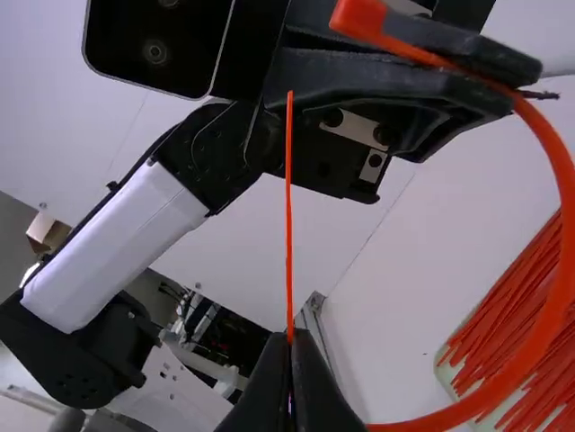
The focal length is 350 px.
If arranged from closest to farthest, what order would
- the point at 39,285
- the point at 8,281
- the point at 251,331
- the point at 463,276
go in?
the point at 39,285
the point at 463,276
the point at 251,331
the point at 8,281

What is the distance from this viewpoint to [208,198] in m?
0.234

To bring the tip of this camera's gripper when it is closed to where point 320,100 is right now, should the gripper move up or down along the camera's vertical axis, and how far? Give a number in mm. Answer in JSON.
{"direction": "up", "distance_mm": 68}

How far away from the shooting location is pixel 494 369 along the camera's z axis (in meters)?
0.420

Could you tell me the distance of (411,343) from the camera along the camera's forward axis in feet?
1.849

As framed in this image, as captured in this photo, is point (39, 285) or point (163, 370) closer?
point (39, 285)

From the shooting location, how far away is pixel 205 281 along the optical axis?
0.879 metres

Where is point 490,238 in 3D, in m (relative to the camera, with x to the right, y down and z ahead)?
(0.308, 0.028, 0.532)

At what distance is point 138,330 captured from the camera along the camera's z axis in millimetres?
351

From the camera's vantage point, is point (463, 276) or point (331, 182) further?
point (463, 276)

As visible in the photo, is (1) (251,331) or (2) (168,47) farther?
(1) (251,331)

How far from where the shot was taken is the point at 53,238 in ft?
9.311

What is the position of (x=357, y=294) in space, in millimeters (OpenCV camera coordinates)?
(152, 166, 784)

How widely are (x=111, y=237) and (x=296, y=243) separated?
2.053 feet

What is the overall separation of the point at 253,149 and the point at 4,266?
3.295m

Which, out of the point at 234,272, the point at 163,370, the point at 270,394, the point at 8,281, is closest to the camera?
the point at 270,394

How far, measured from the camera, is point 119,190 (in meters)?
0.254

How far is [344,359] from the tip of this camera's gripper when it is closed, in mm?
657

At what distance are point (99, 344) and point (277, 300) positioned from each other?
2.020 ft

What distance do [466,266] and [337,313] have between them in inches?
13.72

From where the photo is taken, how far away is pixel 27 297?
281mm

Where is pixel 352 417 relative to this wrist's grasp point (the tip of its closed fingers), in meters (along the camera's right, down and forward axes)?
(0.009, -0.004, -0.040)

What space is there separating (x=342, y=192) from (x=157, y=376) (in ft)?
0.950

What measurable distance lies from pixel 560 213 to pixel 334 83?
19.23 inches

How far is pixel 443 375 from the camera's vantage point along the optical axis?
18.86 inches

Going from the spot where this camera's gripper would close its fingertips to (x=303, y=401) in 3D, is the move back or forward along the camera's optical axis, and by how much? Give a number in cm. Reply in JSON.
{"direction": "back", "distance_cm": 3.5}

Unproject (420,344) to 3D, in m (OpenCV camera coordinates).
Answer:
(0.206, 0.193, 0.545)
